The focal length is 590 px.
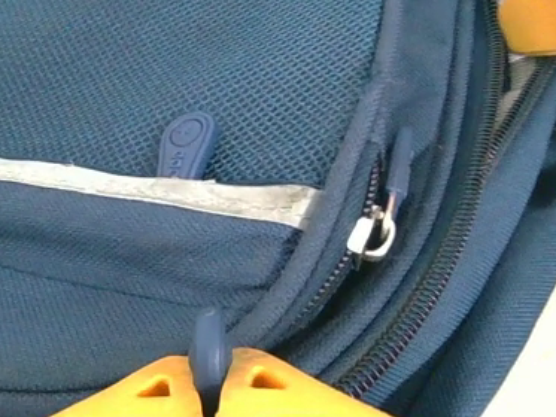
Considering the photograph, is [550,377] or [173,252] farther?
[550,377]

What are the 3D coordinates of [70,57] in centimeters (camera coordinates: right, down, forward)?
(-5.6, -4.1, 15.2)

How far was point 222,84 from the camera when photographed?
140mm

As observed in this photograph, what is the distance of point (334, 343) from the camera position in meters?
0.12

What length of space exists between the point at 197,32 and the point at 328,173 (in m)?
0.06

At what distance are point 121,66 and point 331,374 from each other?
9.1cm

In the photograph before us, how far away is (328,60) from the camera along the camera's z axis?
0.460 ft

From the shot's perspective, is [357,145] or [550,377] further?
[550,377]

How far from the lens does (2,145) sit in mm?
141

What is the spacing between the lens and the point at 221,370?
3.18 inches

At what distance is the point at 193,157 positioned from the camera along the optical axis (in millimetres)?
129

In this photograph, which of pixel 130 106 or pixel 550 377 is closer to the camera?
pixel 130 106

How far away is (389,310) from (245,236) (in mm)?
34

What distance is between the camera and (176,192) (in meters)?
0.13

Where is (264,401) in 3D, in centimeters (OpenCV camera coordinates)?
(-0.2, 2.5, 7.7)

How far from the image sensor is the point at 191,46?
148 mm

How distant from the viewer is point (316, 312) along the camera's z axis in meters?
0.12

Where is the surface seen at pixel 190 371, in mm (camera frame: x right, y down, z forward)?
(-13, 24, 85)

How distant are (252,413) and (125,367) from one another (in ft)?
0.16

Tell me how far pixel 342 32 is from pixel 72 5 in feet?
0.26
